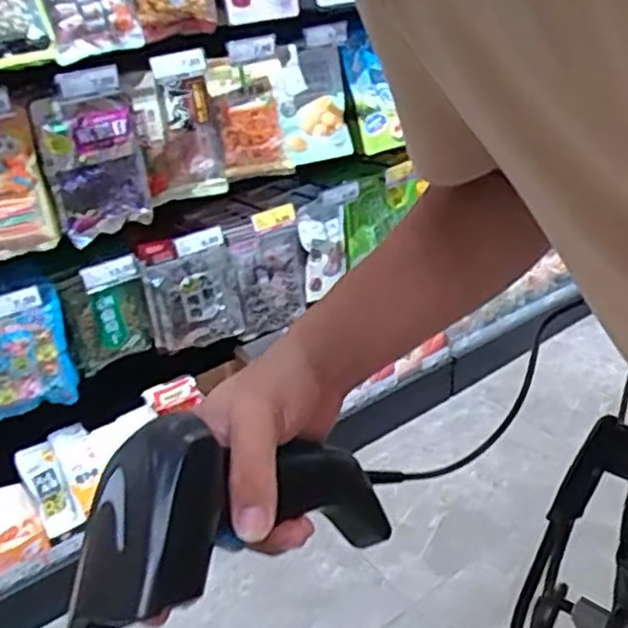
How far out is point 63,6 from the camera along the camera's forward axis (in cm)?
108.8

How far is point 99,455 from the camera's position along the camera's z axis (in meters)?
1.468

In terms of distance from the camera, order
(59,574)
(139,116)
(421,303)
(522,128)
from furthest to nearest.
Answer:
(59,574), (139,116), (421,303), (522,128)

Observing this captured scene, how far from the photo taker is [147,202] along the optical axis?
1309mm

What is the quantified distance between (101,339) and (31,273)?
197 mm

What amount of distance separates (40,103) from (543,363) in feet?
5.234

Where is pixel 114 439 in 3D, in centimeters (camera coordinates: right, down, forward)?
(-43.3, 27.3, 151.4)

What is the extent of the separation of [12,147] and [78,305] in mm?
343

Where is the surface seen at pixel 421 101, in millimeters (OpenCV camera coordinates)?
(54, -108, 350)

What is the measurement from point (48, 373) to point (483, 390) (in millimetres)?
1147

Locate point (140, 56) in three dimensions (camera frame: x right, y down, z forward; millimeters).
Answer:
(-303, -448, 1204)

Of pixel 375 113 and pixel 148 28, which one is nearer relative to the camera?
pixel 148 28

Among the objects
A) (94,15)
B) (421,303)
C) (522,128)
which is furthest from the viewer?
(94,15)

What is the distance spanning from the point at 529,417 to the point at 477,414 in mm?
151

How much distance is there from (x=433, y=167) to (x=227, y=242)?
103.7 cm

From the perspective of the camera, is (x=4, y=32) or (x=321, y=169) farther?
(x=321, y=169)

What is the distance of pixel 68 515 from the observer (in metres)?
1.407

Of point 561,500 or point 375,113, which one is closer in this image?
point 561,500

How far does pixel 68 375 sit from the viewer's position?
140.3 cm

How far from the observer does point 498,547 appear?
1.481m

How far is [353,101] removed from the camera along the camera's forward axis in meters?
1.492

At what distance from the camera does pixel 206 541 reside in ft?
0.934

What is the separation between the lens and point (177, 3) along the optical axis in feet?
3.980
